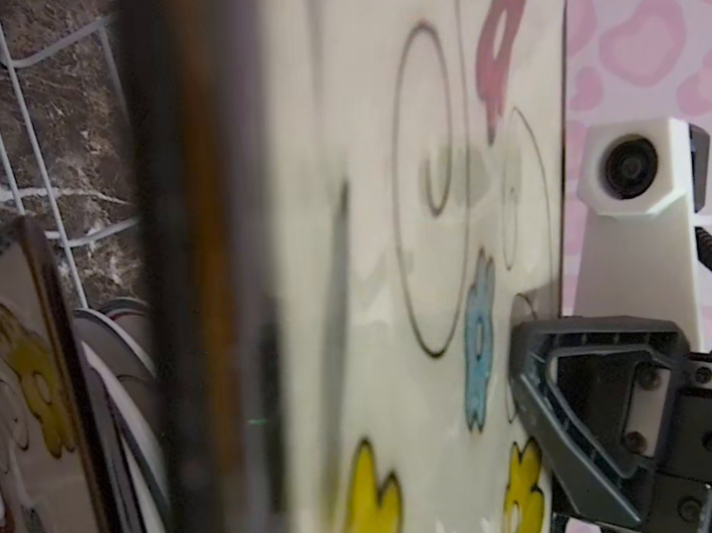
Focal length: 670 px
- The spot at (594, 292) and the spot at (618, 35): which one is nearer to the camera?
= spot at (594, 292)
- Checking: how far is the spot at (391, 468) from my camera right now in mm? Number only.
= 90
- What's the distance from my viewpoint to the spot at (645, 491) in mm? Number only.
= 211
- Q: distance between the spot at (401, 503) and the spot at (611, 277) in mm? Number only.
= 193
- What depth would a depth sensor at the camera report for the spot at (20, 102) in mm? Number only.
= 445
